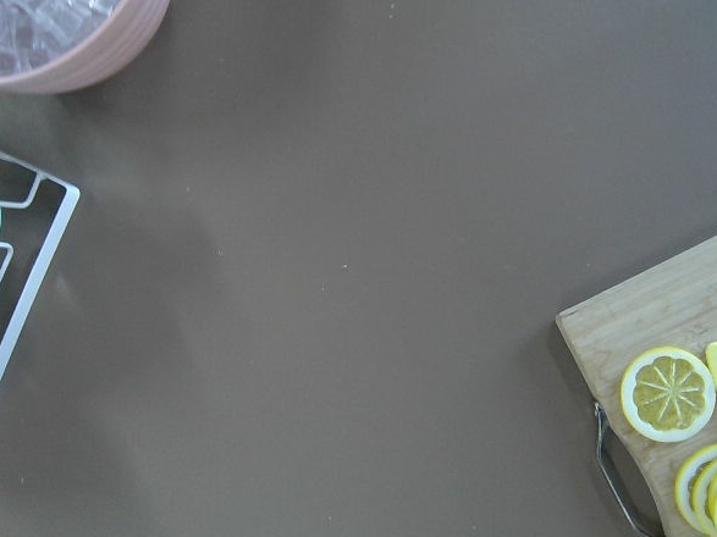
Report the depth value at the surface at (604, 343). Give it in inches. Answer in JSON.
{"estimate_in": 14.2}

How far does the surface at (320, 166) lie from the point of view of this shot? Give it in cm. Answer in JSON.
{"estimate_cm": 40.3}

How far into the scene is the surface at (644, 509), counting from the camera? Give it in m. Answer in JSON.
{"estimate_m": 0.367}

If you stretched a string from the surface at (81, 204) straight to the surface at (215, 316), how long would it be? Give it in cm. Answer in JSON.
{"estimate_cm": 13.1}

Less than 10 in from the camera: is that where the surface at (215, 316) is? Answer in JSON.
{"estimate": false}

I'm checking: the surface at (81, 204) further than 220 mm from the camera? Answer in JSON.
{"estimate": true}

